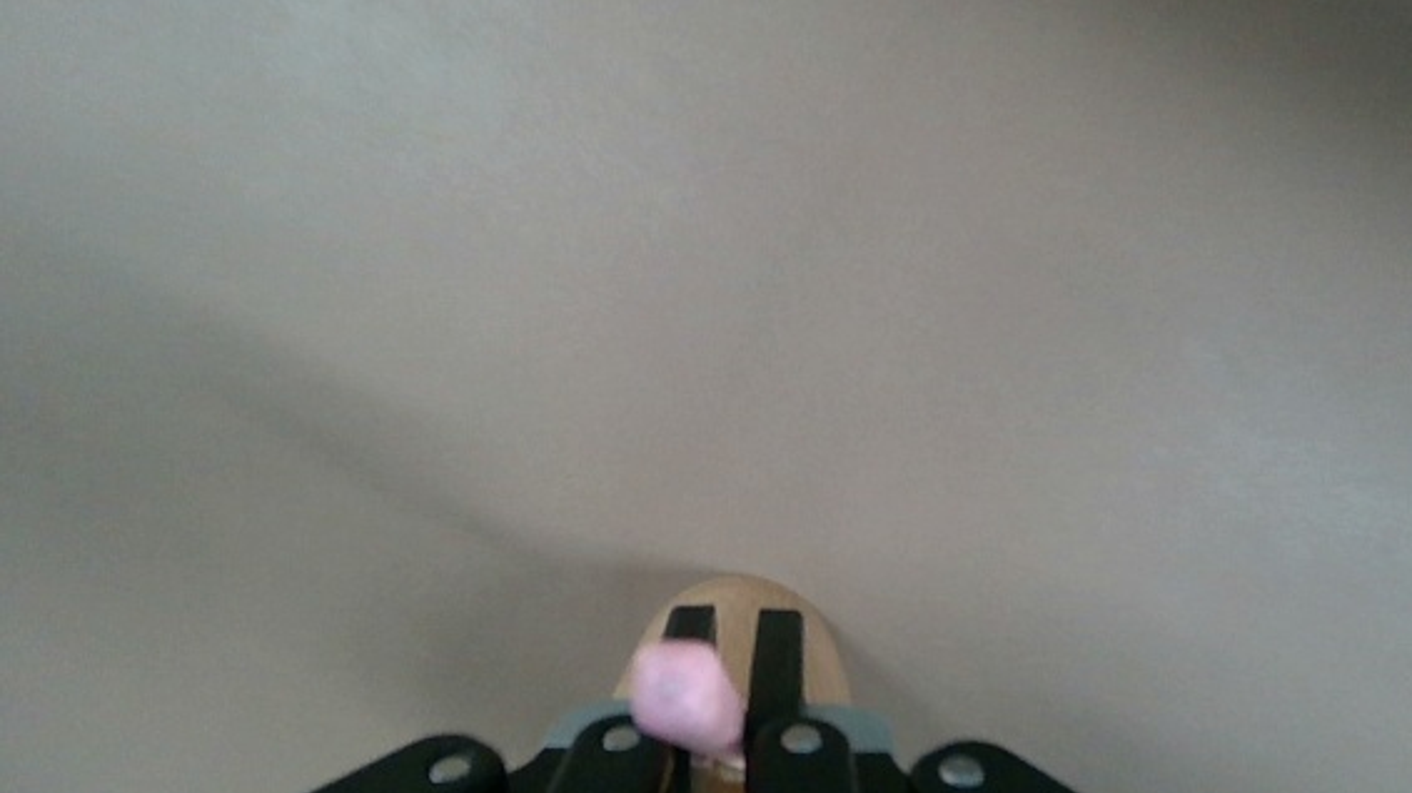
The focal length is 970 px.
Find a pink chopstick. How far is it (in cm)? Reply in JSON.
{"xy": [679, 694], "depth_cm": 12.8}
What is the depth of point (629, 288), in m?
0.358
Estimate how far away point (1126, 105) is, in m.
0.364
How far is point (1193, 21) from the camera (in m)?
0.365
